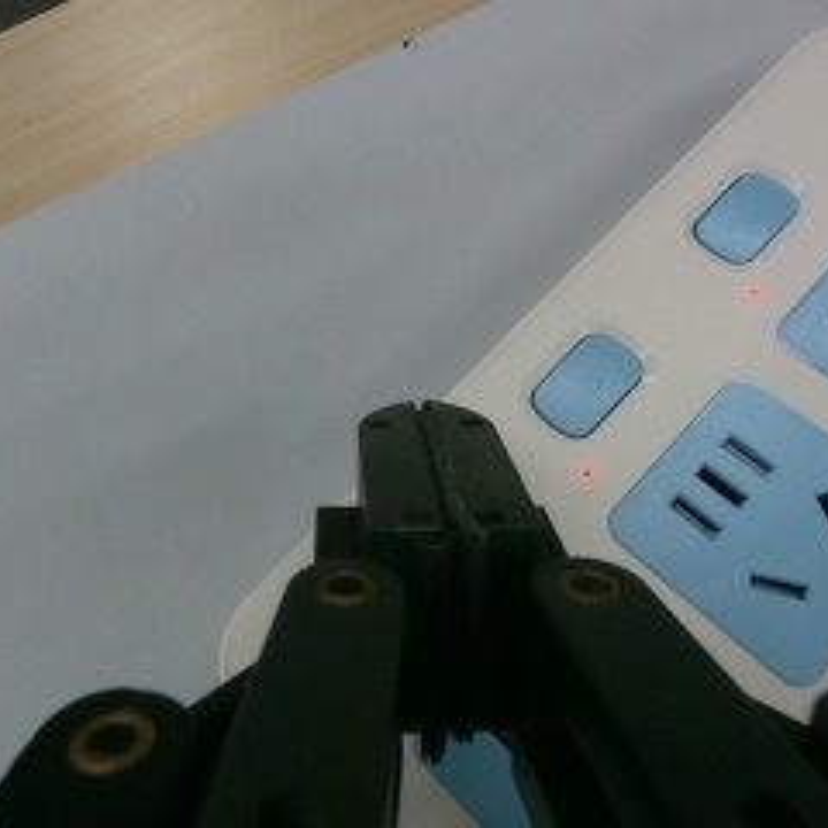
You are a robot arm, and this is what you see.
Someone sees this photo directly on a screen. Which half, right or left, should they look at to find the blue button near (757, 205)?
right

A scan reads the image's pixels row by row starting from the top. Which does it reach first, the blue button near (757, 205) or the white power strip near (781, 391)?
the blue button

